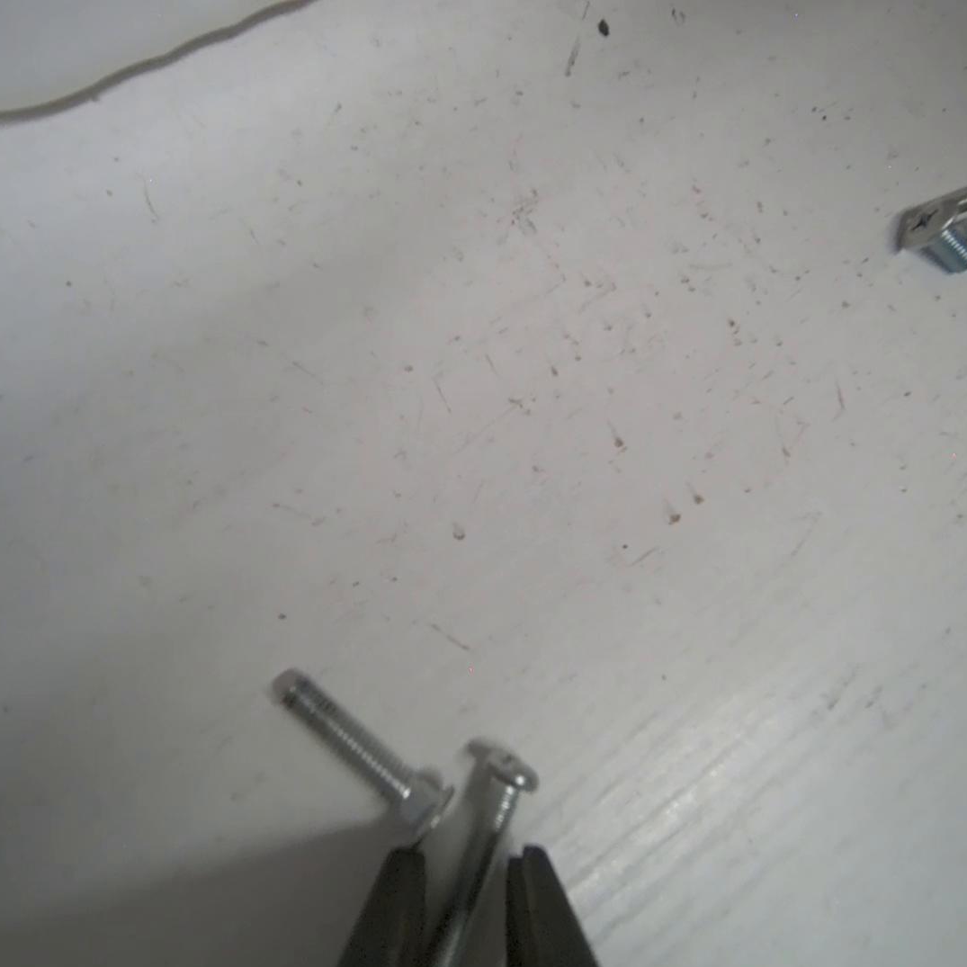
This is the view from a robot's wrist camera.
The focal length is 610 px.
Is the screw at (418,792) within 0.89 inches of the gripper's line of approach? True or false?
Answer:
True
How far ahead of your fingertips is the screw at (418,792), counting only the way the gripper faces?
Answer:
0.009 meters
